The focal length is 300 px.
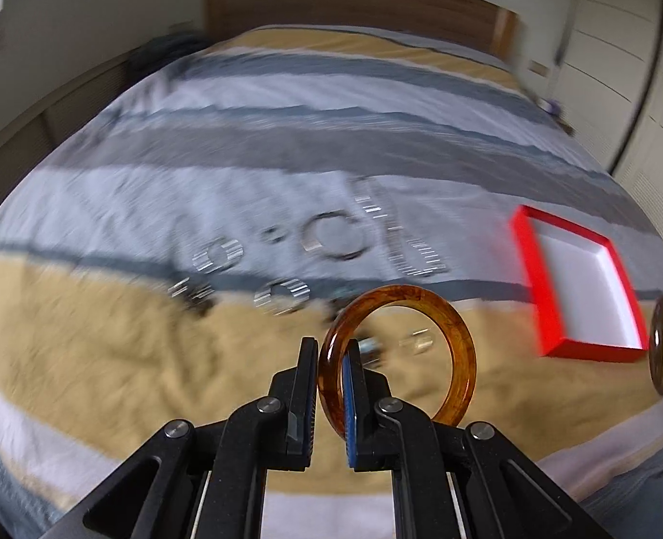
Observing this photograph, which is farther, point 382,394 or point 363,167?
point 363,167

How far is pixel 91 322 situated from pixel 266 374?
182 mm

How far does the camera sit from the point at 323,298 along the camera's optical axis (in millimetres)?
271

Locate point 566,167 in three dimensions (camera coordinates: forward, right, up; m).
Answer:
(0.548, 0.596, 0.259)

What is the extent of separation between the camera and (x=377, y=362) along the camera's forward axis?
232 mm

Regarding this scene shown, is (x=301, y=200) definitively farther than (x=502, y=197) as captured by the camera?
No

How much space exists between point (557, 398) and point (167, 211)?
47.7 centimetres

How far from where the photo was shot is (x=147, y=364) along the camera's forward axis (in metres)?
0.205

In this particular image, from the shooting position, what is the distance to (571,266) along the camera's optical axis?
327 mm

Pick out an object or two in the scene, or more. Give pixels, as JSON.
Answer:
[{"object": "chain necklace", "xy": [400, 241]}, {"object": "amber bangle", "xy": [460, 347]}, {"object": "small ring", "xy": [419, 342]}]

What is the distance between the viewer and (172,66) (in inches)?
31.09

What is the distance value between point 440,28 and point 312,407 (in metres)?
1.934

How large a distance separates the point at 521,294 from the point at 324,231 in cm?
23.3

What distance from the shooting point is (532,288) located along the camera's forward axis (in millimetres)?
286

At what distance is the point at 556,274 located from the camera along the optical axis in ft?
1.031

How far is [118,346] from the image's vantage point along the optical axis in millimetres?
207

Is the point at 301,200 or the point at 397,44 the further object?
the point at 397,44

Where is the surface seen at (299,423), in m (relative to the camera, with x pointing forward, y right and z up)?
(0.076, -0.009, -0.043)
